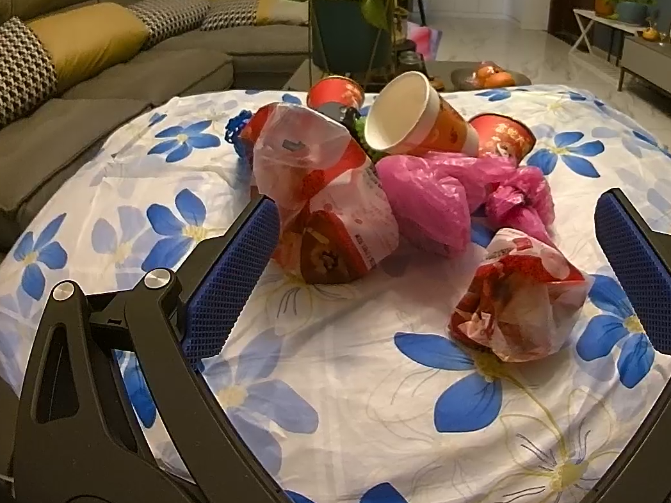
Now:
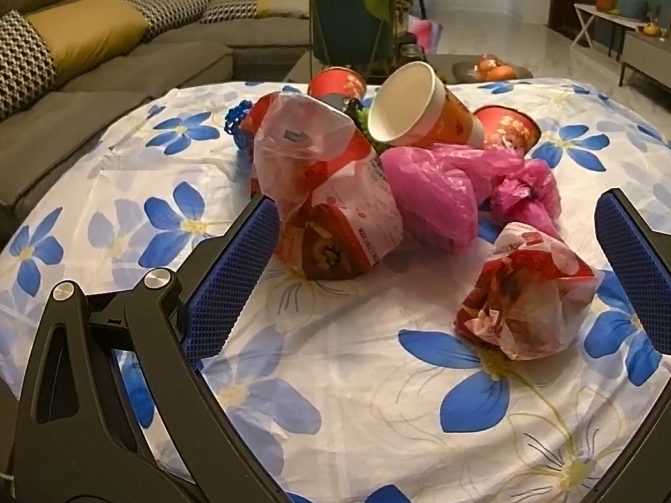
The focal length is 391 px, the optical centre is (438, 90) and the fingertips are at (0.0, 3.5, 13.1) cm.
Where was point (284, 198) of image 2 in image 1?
[282, 205]
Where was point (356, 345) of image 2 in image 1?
[353, 347]
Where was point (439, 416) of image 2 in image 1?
[433, 416]
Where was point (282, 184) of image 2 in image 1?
[280, 192]
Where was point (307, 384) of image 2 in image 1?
[305, 386]
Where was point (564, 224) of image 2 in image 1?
[558, 229]
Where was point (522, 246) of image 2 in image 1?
[512, 251]
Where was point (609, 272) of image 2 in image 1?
[603, 275]
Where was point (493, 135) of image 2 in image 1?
[488, 142]
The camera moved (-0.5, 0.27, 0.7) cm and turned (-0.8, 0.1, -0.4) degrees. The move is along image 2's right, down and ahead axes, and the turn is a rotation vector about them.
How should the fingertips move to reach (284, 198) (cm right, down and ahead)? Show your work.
Match in image 1: (282, 205)
Lens distortion: too large to triangulate
Estimated depth ~ 21.8 cm
Right of the camera ~ -9.4 cm
Down from the camera ~ 6.6 cm
From the fingertips = (right, down, depth) - fingertips = (-9.4, 6.6, 21.8) - (0.0, 3.5, 13.1) = (-9.4, 3.1, 8.7) cm
Would closing now pinch that exact spot? no
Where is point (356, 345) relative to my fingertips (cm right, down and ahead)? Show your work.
Match in image 1: (353, 347)
Lens distortion: too large to triangulate
Estimated depth ~ 20.2 cm
Right of the camera ~ -5.1 cm
Down from the camera ~ 15.9 cm
From the fingertips = (right, down, depth) - fingertips = (-5.1, 15.9, 20.2) - (0.0, 3.5, 13.1) = (-5.1, 12.4, 7.1) cm
Would closing now pinch that exact spot? no
